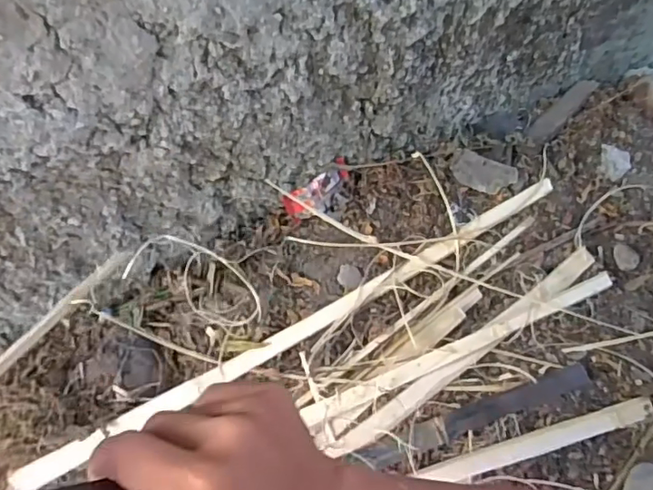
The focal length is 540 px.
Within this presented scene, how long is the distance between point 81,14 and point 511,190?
0.667 metres

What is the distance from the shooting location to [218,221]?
2.886ft

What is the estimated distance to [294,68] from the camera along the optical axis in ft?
2.311

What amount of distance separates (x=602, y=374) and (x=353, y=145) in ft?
1.709

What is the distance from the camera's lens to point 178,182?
30.75 inches

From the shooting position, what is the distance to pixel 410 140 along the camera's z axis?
0.924 m

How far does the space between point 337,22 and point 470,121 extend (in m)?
0.383

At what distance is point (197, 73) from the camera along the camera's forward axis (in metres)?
0.658

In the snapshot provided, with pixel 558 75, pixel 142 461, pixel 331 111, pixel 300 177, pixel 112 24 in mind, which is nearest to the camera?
pixel 142 461

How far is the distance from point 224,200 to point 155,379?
0.899ft

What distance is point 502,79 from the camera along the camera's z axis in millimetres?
920

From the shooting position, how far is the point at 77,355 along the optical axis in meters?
0.832

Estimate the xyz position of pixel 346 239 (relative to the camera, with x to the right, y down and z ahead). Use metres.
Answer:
(0.036, -0.011, 0.879)

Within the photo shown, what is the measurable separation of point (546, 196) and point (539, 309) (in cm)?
20.2

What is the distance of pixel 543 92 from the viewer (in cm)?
100.6

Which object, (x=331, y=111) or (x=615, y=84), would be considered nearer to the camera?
(x=331, y=111)

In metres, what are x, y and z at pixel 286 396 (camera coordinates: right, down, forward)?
(-0.020, 0.081, 0.306)

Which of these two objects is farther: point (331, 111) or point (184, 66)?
point (331, 111)

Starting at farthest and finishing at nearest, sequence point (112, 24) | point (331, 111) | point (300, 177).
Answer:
point (300, 177), point (331, 111), point (112, 24)

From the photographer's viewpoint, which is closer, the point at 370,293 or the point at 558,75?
the point at 370,293

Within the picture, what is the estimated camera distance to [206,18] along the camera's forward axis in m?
0.604

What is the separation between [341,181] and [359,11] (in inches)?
11.48

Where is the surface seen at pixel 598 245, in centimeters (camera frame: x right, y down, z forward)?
(46.1, 0.0, 87.5)
